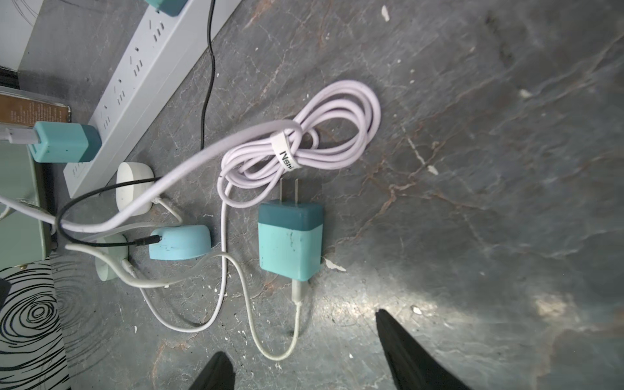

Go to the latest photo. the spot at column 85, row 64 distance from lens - 13.9 inches
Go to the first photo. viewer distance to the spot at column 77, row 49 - 14.4 inches
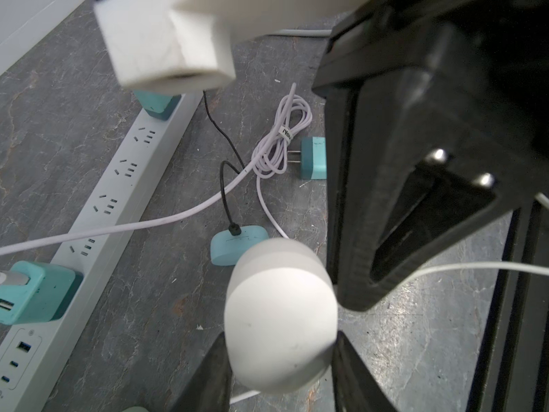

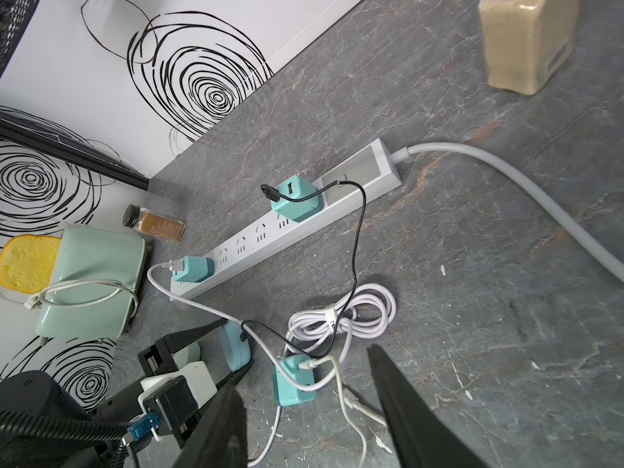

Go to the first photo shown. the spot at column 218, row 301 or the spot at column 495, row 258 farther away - The spot at column 218, row 301
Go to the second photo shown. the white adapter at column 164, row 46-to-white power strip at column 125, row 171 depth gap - 7.6 inches
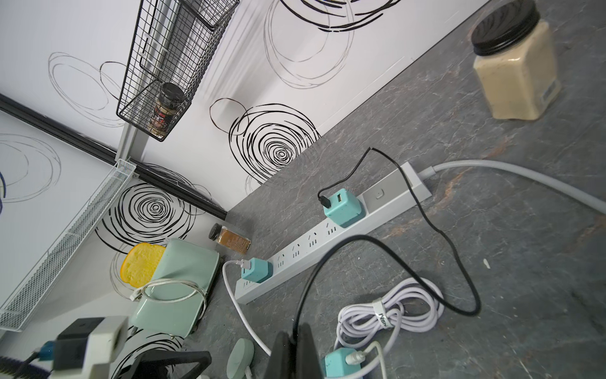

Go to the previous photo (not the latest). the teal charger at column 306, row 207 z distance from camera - 11.9 inches
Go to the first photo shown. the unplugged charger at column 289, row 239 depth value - 6.0 inches
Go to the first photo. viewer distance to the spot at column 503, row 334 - 4.7 inches
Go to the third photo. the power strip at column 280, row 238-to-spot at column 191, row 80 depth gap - 8.8 inches
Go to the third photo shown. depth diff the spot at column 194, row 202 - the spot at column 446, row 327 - 13.8 inches
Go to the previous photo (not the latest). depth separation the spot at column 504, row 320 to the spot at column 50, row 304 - 11.8 inches
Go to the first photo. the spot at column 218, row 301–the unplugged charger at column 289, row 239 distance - 5.2 inches
